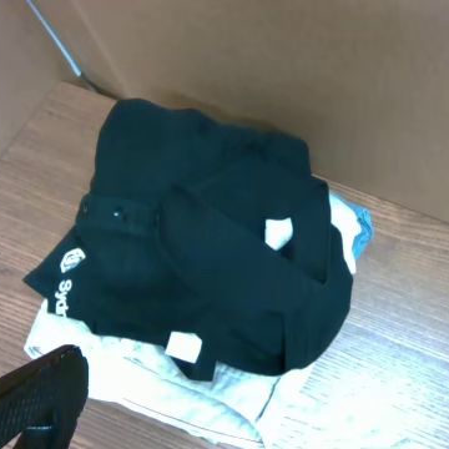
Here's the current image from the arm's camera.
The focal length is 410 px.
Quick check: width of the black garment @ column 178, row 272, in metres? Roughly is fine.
0.26
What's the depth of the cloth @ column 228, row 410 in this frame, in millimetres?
363
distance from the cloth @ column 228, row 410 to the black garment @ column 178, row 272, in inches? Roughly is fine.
6
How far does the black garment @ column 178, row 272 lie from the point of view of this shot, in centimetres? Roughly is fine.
32
